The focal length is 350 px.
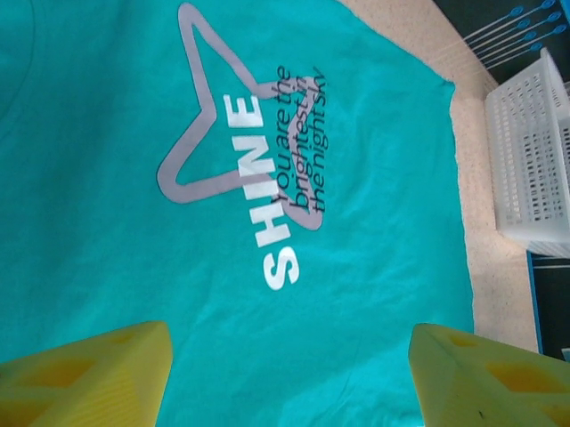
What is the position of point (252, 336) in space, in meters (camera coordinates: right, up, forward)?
(-0.021, -0.080, 0.223)

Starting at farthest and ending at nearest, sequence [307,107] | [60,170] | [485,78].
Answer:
[485,78]
[307,107]
[60,170]

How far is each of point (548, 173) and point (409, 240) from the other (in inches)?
12.38

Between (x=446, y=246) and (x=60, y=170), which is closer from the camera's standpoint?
(x=60, y=170)

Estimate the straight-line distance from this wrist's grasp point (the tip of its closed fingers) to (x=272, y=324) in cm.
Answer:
15.0

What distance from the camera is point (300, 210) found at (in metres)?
0.276

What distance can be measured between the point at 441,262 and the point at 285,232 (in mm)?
247

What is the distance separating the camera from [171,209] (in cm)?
20.3

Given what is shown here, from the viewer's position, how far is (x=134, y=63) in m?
0.202

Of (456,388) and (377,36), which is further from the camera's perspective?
(377,36)

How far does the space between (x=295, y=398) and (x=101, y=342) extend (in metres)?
0.193

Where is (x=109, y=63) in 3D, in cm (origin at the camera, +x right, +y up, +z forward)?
(-9.8, 8.4, 19.3)

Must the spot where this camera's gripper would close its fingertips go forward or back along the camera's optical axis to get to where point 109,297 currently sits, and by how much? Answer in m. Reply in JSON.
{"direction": "forward", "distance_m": 0.081}

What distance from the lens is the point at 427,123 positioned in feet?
1.508

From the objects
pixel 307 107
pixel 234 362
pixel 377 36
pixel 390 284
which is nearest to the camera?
pixel 234 362

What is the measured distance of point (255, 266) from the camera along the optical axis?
0.776 feet

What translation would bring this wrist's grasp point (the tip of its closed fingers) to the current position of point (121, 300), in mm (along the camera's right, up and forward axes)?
(-85, -11, 84)

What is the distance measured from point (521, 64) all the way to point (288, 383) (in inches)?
30.13

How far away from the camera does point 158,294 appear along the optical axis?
190 millimetres

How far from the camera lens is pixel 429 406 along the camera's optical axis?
82 millimetres

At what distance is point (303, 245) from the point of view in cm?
27.0

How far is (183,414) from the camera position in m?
0.185

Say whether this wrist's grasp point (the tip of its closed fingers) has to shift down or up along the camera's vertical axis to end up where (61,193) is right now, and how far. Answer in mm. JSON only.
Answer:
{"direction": "up", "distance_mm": 44}

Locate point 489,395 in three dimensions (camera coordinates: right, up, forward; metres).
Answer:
(0.035, -0.031, 0.059)

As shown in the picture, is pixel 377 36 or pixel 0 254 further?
pixel 377 36

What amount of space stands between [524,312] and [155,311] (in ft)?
2.157

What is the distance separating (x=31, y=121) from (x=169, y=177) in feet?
0.235
